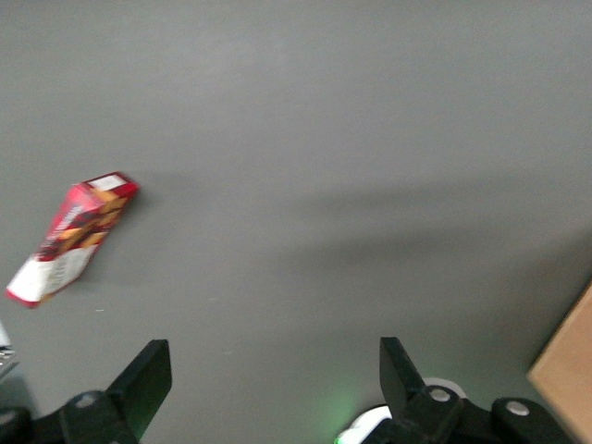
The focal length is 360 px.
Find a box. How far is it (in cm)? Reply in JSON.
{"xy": [91, 208], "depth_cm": 46.4}
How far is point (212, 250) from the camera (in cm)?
58.2
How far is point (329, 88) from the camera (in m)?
0.504
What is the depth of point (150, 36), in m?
0.485
